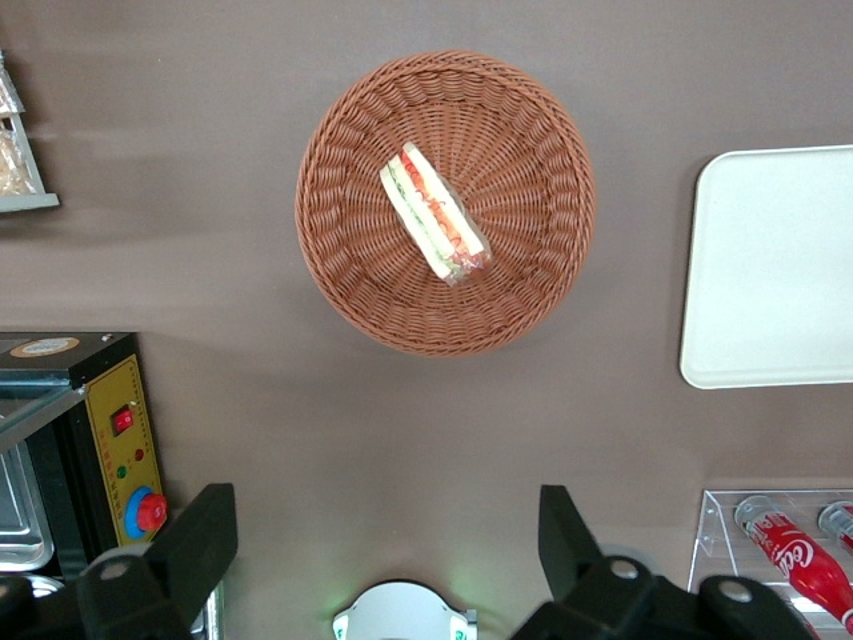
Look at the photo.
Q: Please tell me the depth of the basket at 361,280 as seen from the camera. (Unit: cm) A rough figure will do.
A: ~56 cm.
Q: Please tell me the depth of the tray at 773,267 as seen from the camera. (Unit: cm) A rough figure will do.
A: ~57 cm.
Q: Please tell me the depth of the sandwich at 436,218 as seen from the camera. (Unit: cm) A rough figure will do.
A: ~46 cm.
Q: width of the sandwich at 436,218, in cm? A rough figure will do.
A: ~5 cm.
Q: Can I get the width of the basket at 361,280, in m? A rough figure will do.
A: ~0.29 m.
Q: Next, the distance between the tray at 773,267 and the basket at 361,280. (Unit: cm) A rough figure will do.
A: ~45 cm.
